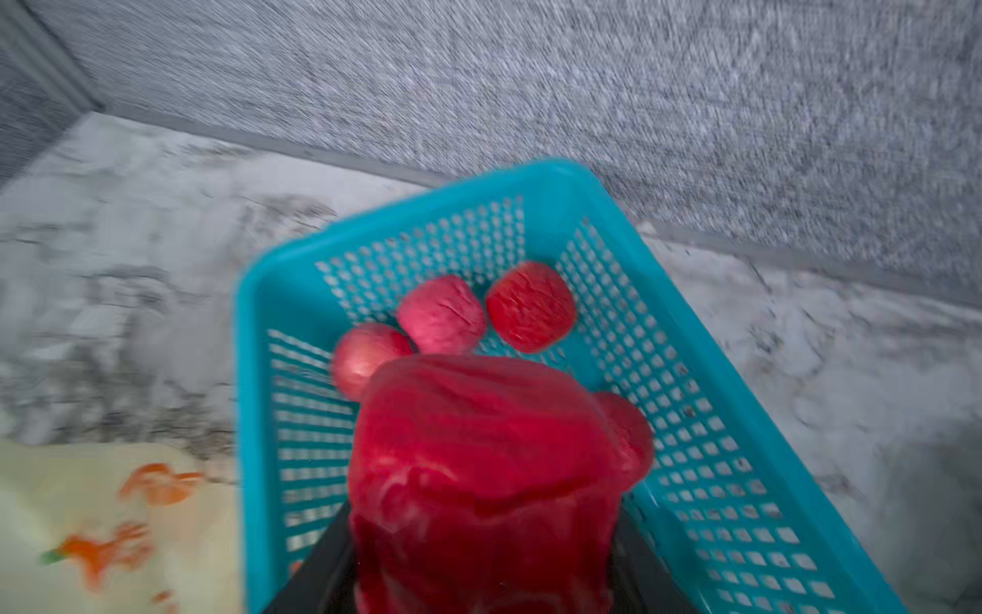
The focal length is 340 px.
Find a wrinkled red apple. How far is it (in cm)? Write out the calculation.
Pixel: (530, 301)
Opposite edges: (507, 273), (555, 342)
Size in the image = sqrt((555 - 507)^2 + (342 - 273)^2) = 84 px
Physical size ≈ 6.7 cm
Depth = focal length * physical size / size in the image = 340 * 6.7 / 84 = 27.1 cm
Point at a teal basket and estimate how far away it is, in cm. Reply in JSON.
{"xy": [755, 544], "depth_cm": 19.8}
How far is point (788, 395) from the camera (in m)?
0.29
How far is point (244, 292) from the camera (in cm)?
22.4
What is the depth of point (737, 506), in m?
0.20
